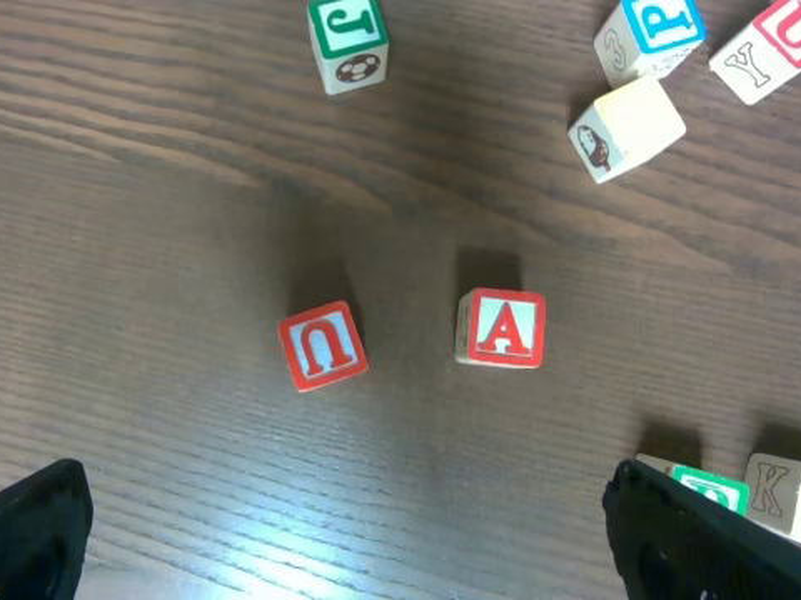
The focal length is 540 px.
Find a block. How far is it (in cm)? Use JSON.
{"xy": [317, 332], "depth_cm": 21.9}
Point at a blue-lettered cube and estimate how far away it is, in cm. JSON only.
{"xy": [651, 32], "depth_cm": 23.2}
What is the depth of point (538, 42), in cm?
26.5
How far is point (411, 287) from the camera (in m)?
0.251
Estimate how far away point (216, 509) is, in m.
0.240
